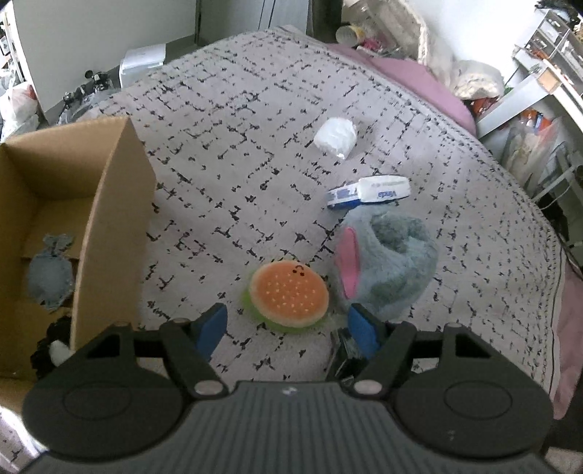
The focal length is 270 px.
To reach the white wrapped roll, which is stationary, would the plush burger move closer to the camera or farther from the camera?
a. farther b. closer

a

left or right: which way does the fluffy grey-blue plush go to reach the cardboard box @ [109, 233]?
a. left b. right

a

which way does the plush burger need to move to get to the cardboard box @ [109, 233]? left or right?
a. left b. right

a

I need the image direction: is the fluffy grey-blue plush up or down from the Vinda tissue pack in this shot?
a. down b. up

a

